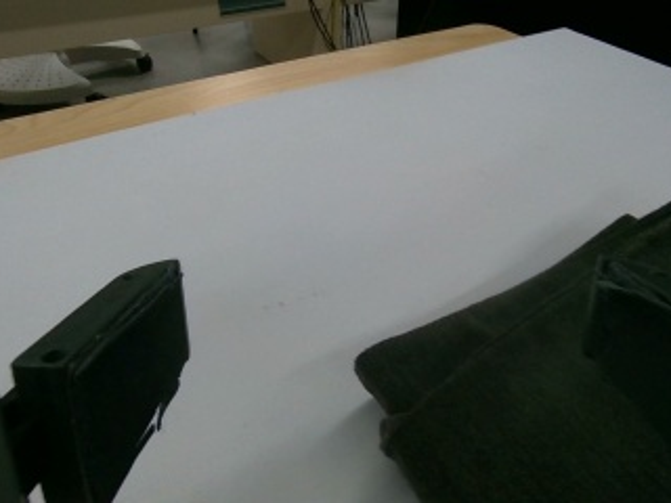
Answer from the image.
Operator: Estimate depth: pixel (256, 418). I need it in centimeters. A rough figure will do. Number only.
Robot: 15
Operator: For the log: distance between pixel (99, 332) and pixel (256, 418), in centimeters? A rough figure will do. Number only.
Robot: 10
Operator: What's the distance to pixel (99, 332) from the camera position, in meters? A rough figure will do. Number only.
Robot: 0.07
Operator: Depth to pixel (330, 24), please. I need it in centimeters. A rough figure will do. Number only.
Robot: 145
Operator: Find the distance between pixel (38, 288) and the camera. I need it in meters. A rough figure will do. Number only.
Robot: 0.19
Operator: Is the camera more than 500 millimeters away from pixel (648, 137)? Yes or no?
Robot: no
